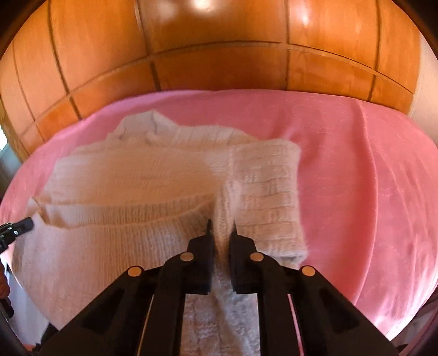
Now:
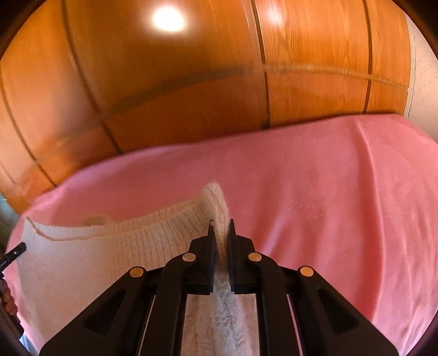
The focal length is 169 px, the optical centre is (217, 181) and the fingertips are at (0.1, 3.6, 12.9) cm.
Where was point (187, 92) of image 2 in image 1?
[225, 52]
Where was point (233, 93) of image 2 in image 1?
[261, 59]
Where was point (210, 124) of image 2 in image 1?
[240, 79]
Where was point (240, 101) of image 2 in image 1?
[266, 67]
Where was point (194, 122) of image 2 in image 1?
[227, 75]
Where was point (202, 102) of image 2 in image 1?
[236, 61]
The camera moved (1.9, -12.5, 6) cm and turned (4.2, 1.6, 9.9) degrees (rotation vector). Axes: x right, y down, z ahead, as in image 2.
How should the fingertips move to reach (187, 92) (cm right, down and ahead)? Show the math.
In image 1: (225, 52)
Lens distortion: too large to triangulate
Estimated depth ≈ 28.9 cm
Right of the camera ≈ -5.7 cm
Down from the camera ≈ -17.2 cm
From the fingertips = (right, down, depth) − fingertips = (-5.7, -17.2, 28.9) − (0.1, 3.6, 12.9) = (-5.8, -20.8, 16.0) cm
Between the fingers? no
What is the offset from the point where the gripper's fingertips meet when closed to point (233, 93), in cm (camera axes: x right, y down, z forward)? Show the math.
In image 1: (261, 59)
Lens distortion: too large to triangulate
Estimated depth ≈ 29.6 cm
Right of the camera ≈ 3.3 cm
Down from the camera ≈ -17.2 cm
From the fingertips = (right, down, depth) − fingertips = (3.3, -17.2, 29.6) − (0.1, 3.6, 12.9) = (3.2, -20.8, 16.7) cm
Between the fingers? no
